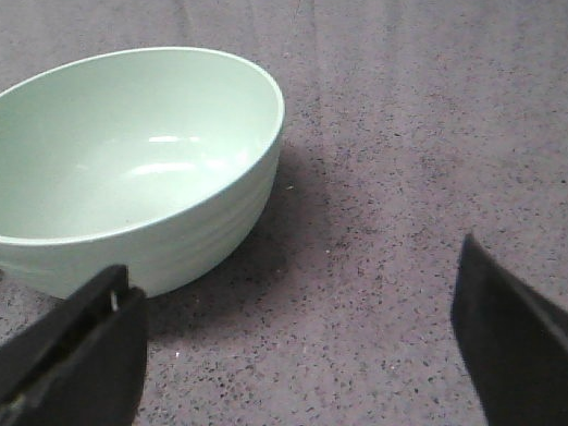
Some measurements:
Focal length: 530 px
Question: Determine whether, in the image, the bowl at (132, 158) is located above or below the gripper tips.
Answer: above

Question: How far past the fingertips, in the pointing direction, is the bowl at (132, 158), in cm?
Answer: 27.8 centimetres

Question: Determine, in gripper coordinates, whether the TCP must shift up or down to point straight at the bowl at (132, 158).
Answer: down

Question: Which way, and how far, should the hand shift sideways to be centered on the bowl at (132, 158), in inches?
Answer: 4.7 inches to the left

